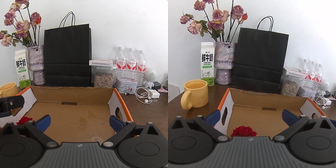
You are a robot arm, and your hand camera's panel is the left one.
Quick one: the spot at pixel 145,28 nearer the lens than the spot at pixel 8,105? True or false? false
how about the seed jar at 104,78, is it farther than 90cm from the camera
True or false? false
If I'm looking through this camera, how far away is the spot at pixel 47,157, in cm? around 3.8cm
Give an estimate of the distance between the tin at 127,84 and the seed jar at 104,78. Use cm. around 11.5cm
